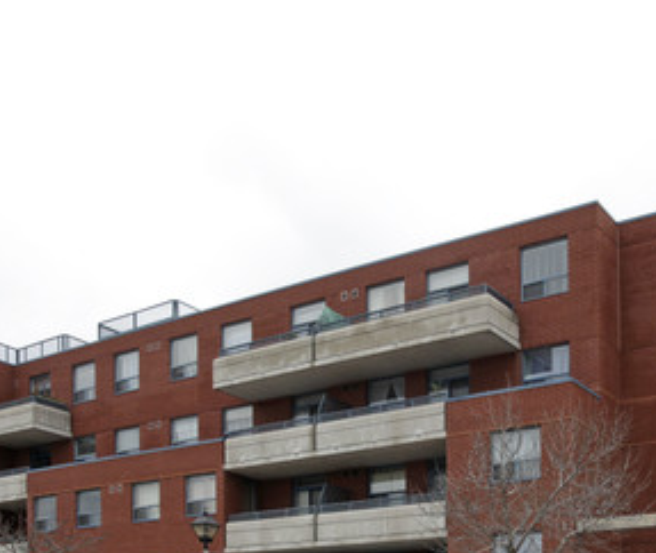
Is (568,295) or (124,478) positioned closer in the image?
(568,295)

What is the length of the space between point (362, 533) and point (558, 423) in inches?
294

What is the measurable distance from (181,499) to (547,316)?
14364 millimetres

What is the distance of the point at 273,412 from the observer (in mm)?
39528

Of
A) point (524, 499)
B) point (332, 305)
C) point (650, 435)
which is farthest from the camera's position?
point (332, 305)

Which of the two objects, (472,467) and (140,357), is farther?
(140,357)

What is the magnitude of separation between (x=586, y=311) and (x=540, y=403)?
355 centimetres

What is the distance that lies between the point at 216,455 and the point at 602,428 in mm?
14105

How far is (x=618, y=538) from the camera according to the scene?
28883 millimetres

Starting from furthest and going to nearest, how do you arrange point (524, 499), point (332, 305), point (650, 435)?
point (332, 305) → point (650, 435) → point (524, 499)

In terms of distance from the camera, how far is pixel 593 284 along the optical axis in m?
31.6

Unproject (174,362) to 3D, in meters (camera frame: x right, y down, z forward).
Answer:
(-5.58, 3.18, 43.22)

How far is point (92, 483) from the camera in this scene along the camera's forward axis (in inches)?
1660

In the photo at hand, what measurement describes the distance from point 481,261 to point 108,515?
16.6 meters

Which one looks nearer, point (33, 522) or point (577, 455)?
point (577, 455)

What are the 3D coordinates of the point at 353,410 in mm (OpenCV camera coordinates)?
(767, 4108, 35561)

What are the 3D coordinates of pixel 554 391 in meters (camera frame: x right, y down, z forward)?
(5.79, 2.94, 29.27)

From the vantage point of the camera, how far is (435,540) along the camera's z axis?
31.4m

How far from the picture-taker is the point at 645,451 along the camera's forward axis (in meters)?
31.2

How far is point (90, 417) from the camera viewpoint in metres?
46.0

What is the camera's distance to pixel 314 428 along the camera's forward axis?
34879 mm

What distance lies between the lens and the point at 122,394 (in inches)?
1771

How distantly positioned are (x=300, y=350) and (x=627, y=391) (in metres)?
10.2
